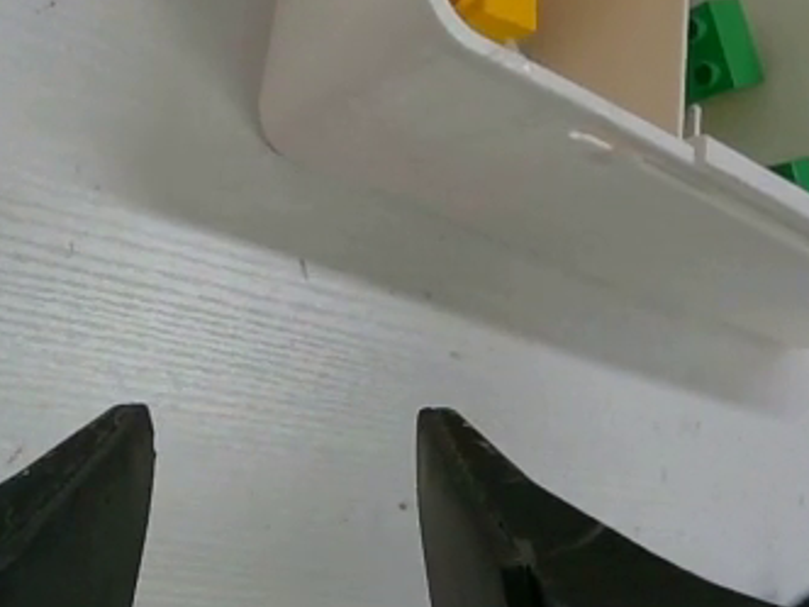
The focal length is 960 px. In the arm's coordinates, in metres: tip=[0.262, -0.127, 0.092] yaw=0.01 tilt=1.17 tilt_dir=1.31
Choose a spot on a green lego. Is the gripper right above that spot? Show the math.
Green lego: at (722, 54)
Spot straight below the gripper: (107, 460)
Gap right in the picture ≈ 0.194 m
Gap up in the picture ≈ 0.139 m
Picture right, in the arm's axes = (cos(yaw), sin(yaw)) = (cos(0.01), sin(0.01)) = (1.000, 0.010)
Picture up, in the arm's axes = (-sin(yaw), cos(yaw)) = (-0.010, 1.000)
Move = gap right × picture right + gap up × picture up = 0.194 × (1.000, 0.010) + 0.139 × (-0.010, 1.000) = (0.193, 0.141) m
Target = tip + move = (0.262, -0.127) + (0.193, 0.141) = (0.455, 0.014) m
Distance to move = √(0.193² + 0.141²) = 0.239 m
Lined up (within 0.02 m)? 0.239 ≥ 0.02, so no
